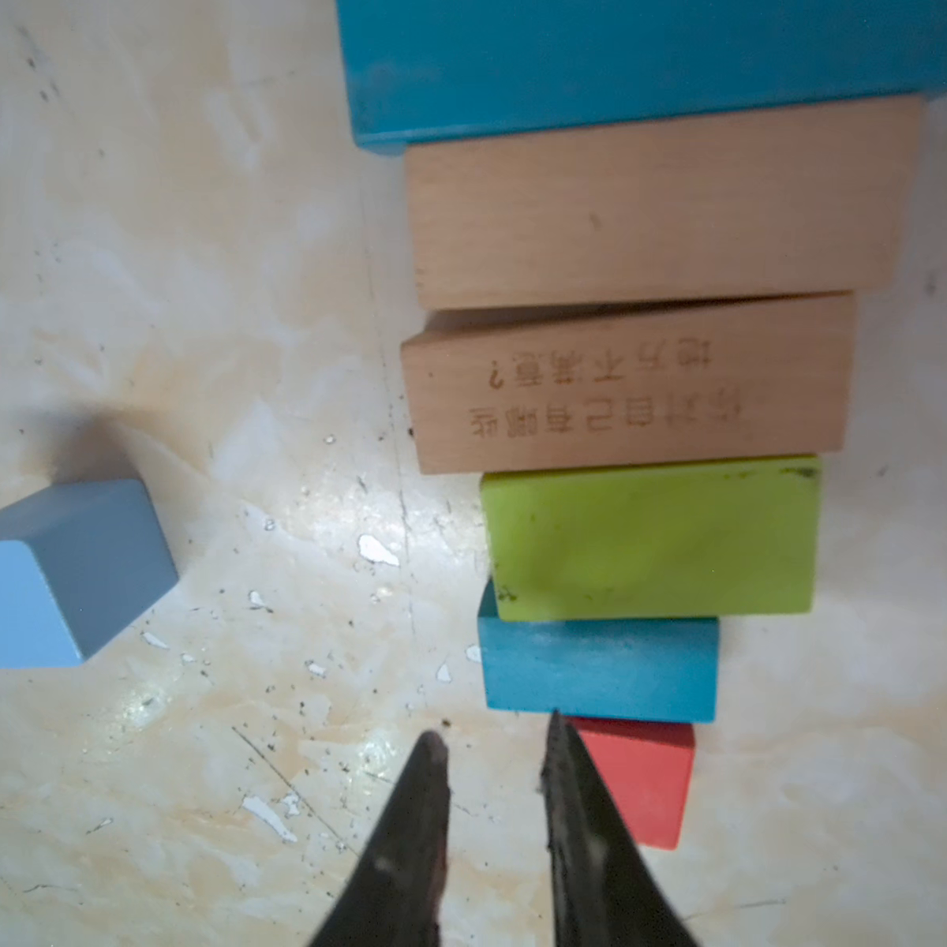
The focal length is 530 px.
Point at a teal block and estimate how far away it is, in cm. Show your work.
Position in the image: (631, 668)
Opposite edges: (480, 645), (717, 664)
Apparent size = √((717 - 480)² + (664 - 645)²) = 238 px
True size ≈ 5.0 cm
Depth = focal length · true size / apparent size = 530 · 5.0 / 238 = 11.1 cm
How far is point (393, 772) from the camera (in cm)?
15.4
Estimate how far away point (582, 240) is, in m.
0.087
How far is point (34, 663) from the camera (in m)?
0.120
